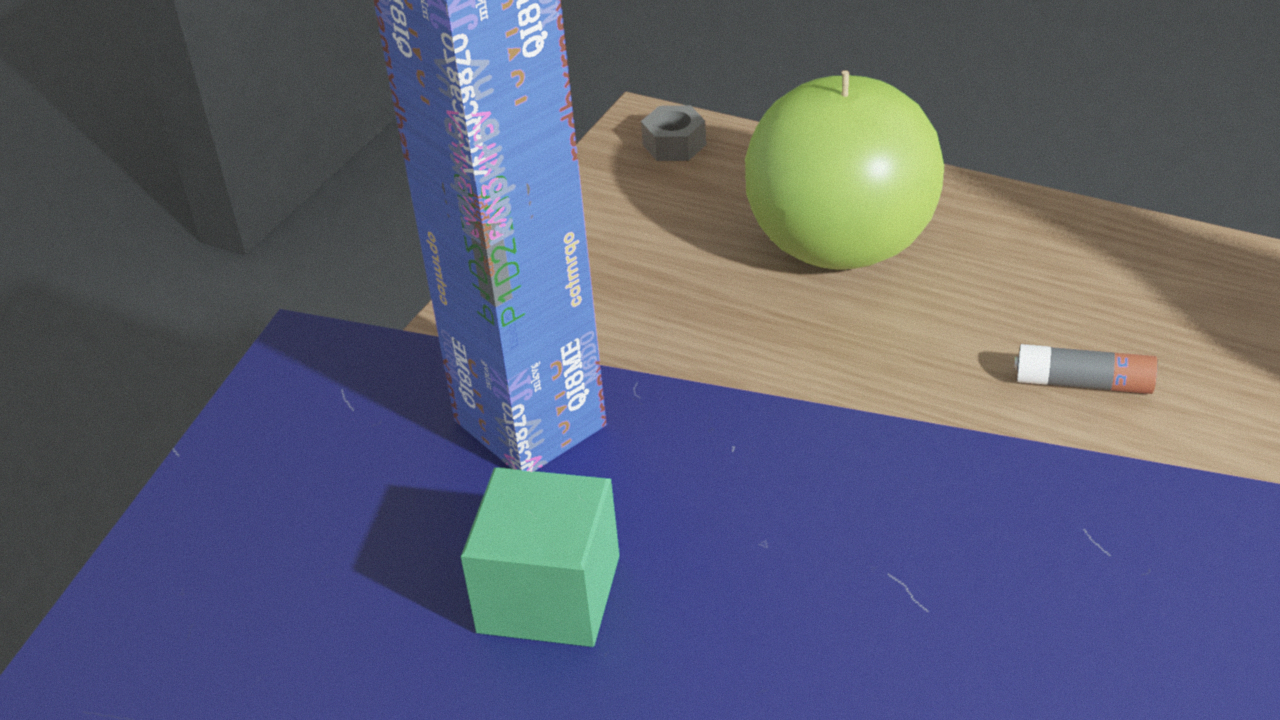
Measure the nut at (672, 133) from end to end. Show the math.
Actual size ≈ 2.9 cm
Edges: (642, 133), (705, 133)
Size in the image = 705 - 642 = 63 px
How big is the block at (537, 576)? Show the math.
Actual size ≈ 5.4 cm
Edges: (530, 638), (549, 473)
Size in the image = √((549 - 530)² + (638 - 473)²) = 166 px
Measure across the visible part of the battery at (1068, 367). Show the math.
Actual size ≈ 5.1 cm
Edges: (1014, 363), (1156, 375)
Size in the image = √((1156 - 1014)² + (375 - 363)²) = 143 px
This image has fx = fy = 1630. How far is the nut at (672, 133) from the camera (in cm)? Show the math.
Distance from the camera = focal length · actual size / size in the image = 1630 · 2.9 / 63 = 75.0 cm
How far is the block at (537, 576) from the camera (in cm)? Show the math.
Distance from the camera = focal length · actual size / size in the image = 1630 · 5.4 / 166 = 53.0 cm
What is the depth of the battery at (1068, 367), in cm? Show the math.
Distance from the camera = focal length · actual size / size in the image = 1630 · 5.1 / 143 = 58.1 cm
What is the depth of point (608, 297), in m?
0.676
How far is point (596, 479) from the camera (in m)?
0.539
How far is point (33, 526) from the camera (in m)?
1.581
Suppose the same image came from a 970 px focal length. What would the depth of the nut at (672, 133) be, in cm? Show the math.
Distance from the camera = focal length · actual size / size in the image = 970 · 2.9 / 63 = 44.7 cm
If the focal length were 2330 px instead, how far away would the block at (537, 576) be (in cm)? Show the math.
Distance from the camera = focal length · actual size / size in the image = 2330 · 5.4 / 166 = 75.8 cm
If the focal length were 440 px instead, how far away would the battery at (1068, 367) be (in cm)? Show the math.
Distance from the camera = focal length · actual size / size in the image = 440 · 5.1 / 143 = 15.7 cm
